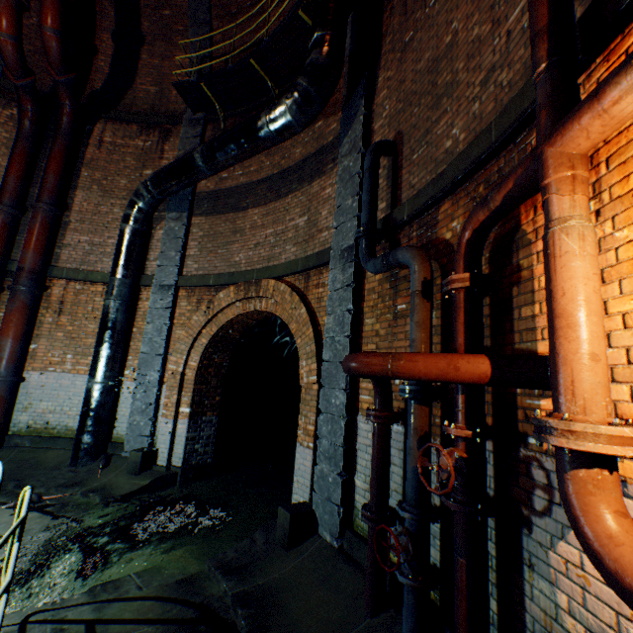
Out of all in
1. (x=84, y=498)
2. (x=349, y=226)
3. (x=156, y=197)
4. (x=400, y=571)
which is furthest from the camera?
(x=156, y=197)

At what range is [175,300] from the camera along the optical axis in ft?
26.8

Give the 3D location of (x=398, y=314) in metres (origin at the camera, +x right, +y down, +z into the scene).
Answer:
(1.05, -0.03, 4.05)

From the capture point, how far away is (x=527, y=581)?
206 centimetres

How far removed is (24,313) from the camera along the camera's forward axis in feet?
24.8

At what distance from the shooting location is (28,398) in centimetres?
783

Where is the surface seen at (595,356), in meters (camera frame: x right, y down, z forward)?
(1.26, 0.18, 1.43)

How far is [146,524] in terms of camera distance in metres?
5.67

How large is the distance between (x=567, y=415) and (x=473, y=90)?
11.1ft

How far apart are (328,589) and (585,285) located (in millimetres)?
4006

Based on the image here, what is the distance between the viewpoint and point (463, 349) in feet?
8.08

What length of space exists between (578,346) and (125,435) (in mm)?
8808

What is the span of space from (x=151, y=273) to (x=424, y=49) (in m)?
7.69

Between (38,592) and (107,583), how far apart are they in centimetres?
110

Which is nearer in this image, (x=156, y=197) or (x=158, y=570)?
(x=158, y=570)

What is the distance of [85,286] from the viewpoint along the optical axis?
849 centimetres

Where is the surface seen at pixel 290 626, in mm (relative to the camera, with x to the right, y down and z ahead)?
(-264, 3121, 3186)

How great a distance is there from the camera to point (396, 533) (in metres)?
2.82

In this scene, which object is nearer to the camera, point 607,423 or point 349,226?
point 607,423

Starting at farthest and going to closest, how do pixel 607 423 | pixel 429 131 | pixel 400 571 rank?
pixel 429 131 → pixel 400 571 → pixel 607 423

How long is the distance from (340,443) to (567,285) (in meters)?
3.56

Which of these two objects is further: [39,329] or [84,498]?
[39,329]

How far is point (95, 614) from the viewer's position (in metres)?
3.31
